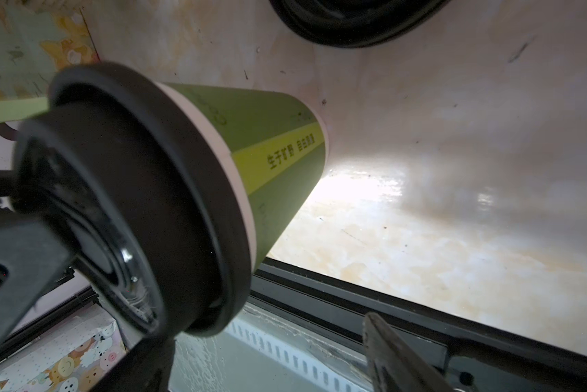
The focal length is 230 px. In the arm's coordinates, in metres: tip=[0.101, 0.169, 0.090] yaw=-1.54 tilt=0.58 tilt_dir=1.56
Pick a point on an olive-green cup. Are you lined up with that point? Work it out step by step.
Olive-green cup: pixel (270, 143)
Going straight down, the gripper lands at: (342, 226)
Error right in the image ~ -0.010 m
Error up in the image ~ 0.068 m
Image right, in the arm's axes = (cos(yaw), sin(yaw)) = (cos(-1.54), sin(-1.54)) = (0.031, -1.000)
Image up, in the arm's axes = (-sin(yaw), cos(yaw)) = (1.000, 0.031)
Move = error right * image right + error up * image up = -0.010 * (0.031, -1.000) + 0.068 * (1.000, 0.031) = (0.068, 0.012) m
New position = tip + move = (0.101, 0.169) + (0.068, 0.012) = (0.169, 0.181) m
Distance to move = sqrt(0.068**2 + 0.012**2) = 0.069 m
Lined up (within 0.02 m)? 0.069 >= 0.02, so no
